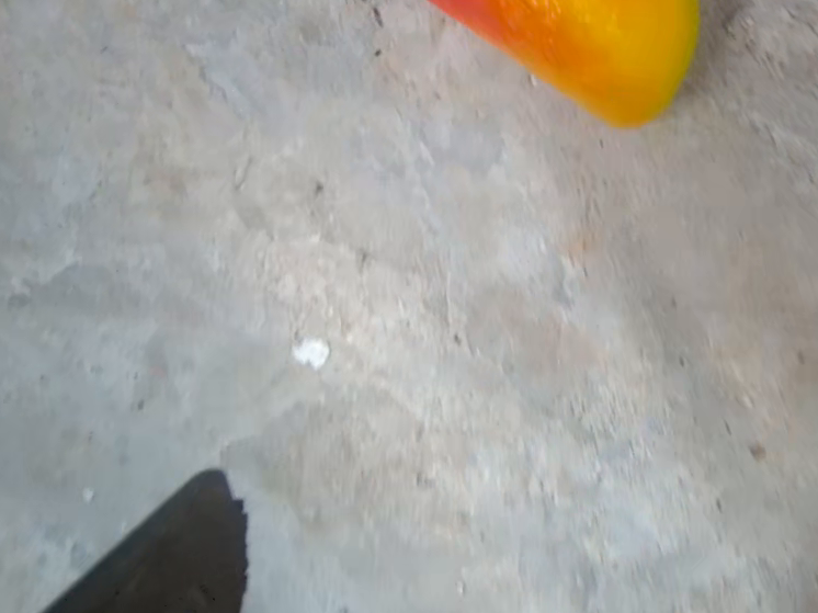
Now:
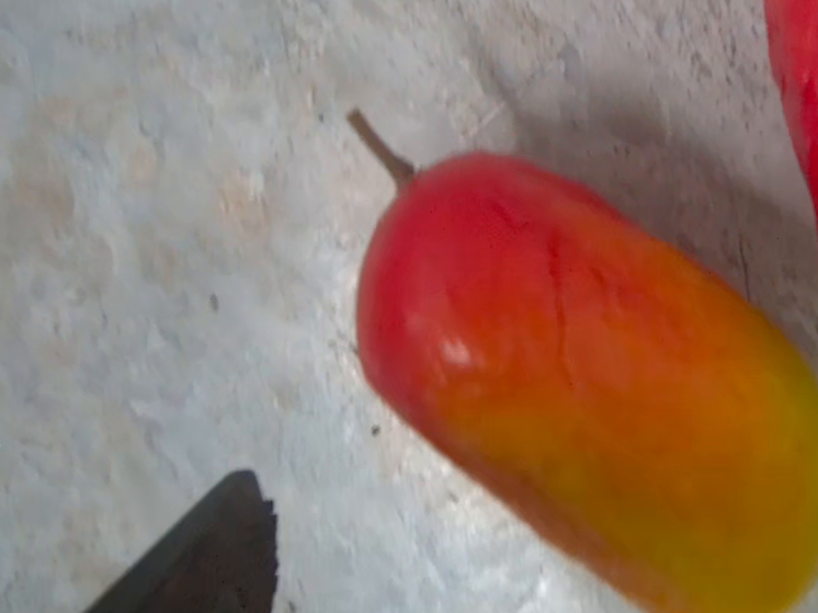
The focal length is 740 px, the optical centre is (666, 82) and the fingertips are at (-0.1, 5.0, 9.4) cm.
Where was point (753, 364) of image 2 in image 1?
out of view
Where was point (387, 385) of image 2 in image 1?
out of view
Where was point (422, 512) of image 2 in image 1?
[415, 108]
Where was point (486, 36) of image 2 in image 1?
out of view
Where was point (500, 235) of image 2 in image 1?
out of view
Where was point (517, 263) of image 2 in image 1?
out of view
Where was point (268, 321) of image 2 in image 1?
out of view
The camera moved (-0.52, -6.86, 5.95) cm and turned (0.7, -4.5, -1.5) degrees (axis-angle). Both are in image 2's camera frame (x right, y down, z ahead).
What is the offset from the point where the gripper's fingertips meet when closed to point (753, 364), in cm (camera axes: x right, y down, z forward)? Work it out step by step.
Same point in image 1: out of view, so can't triangulate
Depth ~ 10.8 cm
Right of the camera ~ 1.3 cm
Down from the camera ~ 3.8 cm
From the fingertips = (right, down, depth) - fingertips = (1.3, 3.8, 10.8) - (-0.1, 5.0, 9.4) = (1.4, -1.2, 1.4) cm
If I closed now, would that point be between the fingertips? no
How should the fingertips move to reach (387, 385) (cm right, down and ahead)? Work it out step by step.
Same point in image 1: out of view, so can't triangulate
Depth ~ 11.0 cm
Right of the camera ~ -4.1 cm
Down from the camera ~ 4.2 cm
From the fingertips = (right, down, depth) - fingertips = (-4.1, 4.2, 11.0) - (-0.1, 5.0, 9.4) = (-4.0, -0.8, 1.6) cm
If I closed now, would that point be between the fingertips? no
